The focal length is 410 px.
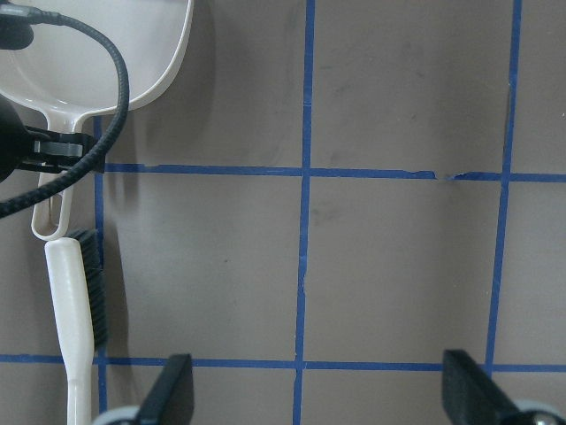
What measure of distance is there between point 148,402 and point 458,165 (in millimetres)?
452

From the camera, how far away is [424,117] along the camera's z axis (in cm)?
47.5

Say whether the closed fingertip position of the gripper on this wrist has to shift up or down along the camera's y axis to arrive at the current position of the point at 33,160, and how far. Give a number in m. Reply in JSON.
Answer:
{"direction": "up", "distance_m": 0.101}

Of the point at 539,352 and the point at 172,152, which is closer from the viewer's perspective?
the point at 172,152

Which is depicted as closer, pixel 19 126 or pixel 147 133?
pixel 19 126

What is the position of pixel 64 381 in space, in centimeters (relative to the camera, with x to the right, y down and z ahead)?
(-28.0, 21.4, 50.8)

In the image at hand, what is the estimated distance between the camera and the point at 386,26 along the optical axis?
1.518ft

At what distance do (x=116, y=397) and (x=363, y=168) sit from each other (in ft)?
1.364

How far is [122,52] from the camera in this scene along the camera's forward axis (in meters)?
0.463

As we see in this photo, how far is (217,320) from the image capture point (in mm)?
500

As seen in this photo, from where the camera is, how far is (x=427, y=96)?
47.2 cm

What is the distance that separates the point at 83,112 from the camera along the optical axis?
429mm

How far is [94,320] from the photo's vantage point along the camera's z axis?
471mm

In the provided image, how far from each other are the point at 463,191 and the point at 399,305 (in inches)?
6.16

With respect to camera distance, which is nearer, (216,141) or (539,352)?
(216,141)

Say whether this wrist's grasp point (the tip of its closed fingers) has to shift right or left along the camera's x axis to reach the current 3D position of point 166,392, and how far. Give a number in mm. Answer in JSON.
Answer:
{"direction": "left", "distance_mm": 46}

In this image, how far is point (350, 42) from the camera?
18.28 inches

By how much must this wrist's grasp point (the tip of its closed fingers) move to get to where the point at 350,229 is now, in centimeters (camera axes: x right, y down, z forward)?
(6.4, -3.6, 32.9)

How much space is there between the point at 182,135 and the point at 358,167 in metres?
0.209

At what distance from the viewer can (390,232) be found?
49.0 centimetres

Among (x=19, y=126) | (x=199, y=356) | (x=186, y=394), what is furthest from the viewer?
(x=199, y=356)

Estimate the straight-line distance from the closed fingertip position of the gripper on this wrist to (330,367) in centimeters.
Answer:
37.7

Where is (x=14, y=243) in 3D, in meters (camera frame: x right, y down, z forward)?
(-0.328, 0.040, 0.488)

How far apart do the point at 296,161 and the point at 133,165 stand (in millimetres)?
191

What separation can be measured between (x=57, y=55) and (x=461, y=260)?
530mm

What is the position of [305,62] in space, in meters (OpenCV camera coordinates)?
(0.020, -0.168, 0.466)

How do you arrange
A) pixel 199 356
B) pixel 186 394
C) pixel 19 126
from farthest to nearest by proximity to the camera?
pixel 199 356 → pixel 19 126 → pixel 186 394
